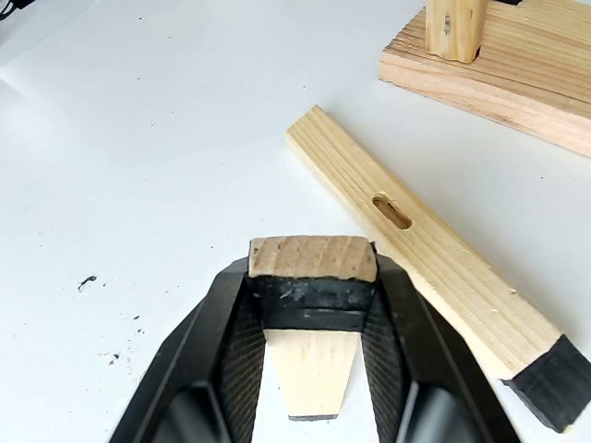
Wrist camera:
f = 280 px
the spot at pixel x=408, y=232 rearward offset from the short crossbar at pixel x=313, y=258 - 85 millimeters.
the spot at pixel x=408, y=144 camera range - 215 millimeters.
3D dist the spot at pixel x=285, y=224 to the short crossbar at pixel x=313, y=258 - 125 millimeters.
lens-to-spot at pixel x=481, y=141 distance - 207 millimeters.
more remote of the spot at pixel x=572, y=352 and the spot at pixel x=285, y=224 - The spot at pixel x=285, y=224.
